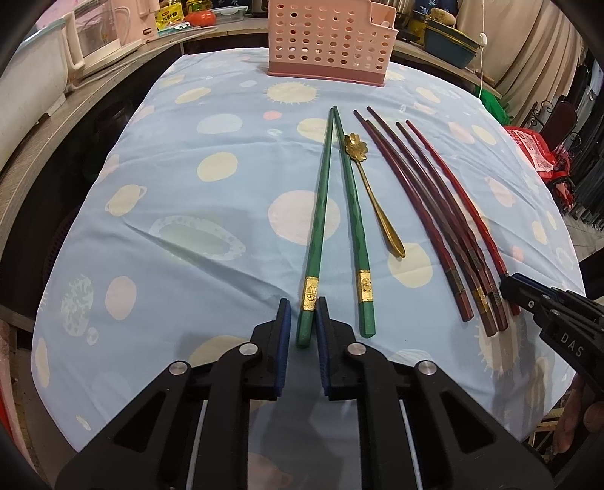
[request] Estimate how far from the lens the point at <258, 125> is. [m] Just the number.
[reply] 0.207
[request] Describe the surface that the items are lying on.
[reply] A light blue spotted tablecloth
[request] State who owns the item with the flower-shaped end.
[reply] I can't tell from the photo who owns it.
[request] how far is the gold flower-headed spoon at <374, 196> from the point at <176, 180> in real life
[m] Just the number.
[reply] 0.161
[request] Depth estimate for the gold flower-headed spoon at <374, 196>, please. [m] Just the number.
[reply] 0.171
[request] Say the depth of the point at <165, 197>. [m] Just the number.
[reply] 0.158
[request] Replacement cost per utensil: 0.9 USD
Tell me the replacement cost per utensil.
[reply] The replacement cost is 0.9 USD per utensil.
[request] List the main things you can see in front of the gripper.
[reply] There are green chopsticks, dark red chopsticks, a gold spoon with a flower-shaped end, and a pink basket.
